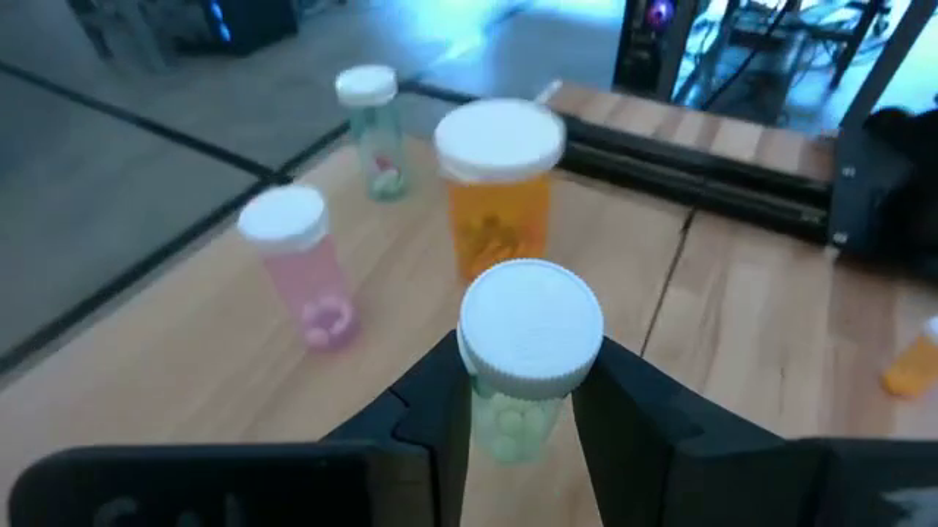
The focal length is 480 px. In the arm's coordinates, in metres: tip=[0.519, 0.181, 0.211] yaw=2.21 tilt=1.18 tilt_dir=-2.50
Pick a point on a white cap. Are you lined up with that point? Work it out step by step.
White cap: at (531, 328)
Where the gripper would land, going straight down: (517, 350)
Offset right in the picture ≈ 0.001 m
Offset up in the picture ≈ -0.011 m, ignoring height (the point only appears above the landing spot because of the viewpoint)
Picture right, in the arm's axes = (cos(yaw), sin(yaw)) = (cos(2.21), sin(2.21)) = (-0.597, 0.803)
Picture up, in the arm's axes = (-sin(yaw), cos(yaw)) = (-0.803, -0.597)
Move = offset right · picture right + offset up · picture up = 0.001 · (-0.597, 0.803) + (-0.011) · (-0.803, -0.597) = (0.008, 0.007) m
Goal = tip + move = (0.519, 0.181) + (0.008, 0.007) = (0.527, 0.188) m
Length of the move = √(0.008² + 0.007²) = 0.011 m
Lined up (within 0.02 m)? 0.011 < 0.02, so yes
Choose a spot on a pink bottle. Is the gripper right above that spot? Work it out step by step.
Pink bottle: at (305, 275)
Where the gripper would land, going straight down: (517, 350)
Offset right in the picture ≈ -0.067 m
Offset up in the picture ≈ 0.046 m
Picture right, in the arm's axes = (cos(yaw), sin(yaw)) = (cos(2.21), sin(2.21)) = (-0.597, 0.803)
Picture up, in the arm's axes = (-sin(yaw), cos(yaw)) = (-0.803, -0.597)
Move = offset right · picture right + offset up · picture up = -0.067 · (-0.597, 0.803) + 0.046 · (-0.803, -0.597) = (0.003, -0.081) m
Goal = tip + move = (0.519, 0.181) + (0.003, -0.081) = (0.522, 0.100) m
Length of the move = √(0.003² + (-0.081)²) = 0.081 m
Lined up (within 0.02 m)? 0.081 ≥ 0.02, so no
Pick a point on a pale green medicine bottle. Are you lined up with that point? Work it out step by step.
Pale green medicine bottle: at (516, 417)
Where the gripper would land, going straight down: (517, 350)
Offset right in the picture ≈ -0.001 m
Offset up in the picture ≈ -0.017 m
Picture right, in the arm's axes = (cos(yaw), sin(yaw)) = (cos(2.21), sin(2.21)) = (-0.597, 0.803)
Picture up, in the arm's axes = (-sin(yaw), cos(yaw)) = (-0.803, -0.597)
Move = offset right · picture right + offset up · picture up = -0.001 · (-0.597, 0.803) + (-0.017) · (-0.803, -0.597) = (0.014, 0.009) m
Goal = tip + move = (0.519, 0.181) + (0.014, 0.009) = (0.533, 0.190) m
Length of the move = √(0.014² + 0.009²) = 0.017 m
Lined up (within 0.02 m)? 0.017 < 0.02, so yes
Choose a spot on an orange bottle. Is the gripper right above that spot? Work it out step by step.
Orange bottle: at (499, 191)
Where the gripper would land, going straight down: (517, 350)
Offset right in the picture ≈ -0.002 m
Offset up in the picture ≈ 0.073 m
Picture right, in the arm's axes = (cos(yaw), sin(yaw)) = (cos(2.21), sin(2.21)) = (-0.597, 0.803)
Picture up, in the arm's axes = (-sin(yaw), cos(yaw)) = (-0.803, -0.597)
Move = offset right · picture right + offset up · picture up = -0.002 · (-0.597, 0.803) + 0.073 · (-0.803, -0.597) = (-0.057, -0.045) m
Goal = tip + move = (0.519, 0.181) + (-0.057, -0.045) = (0.462, 0.136) m
Length of the move = √((-0.057)² + (-0.045)²) = 0.073 m
Lined up (within 0.02 m)? 0.073 ≥ 0.02, so no
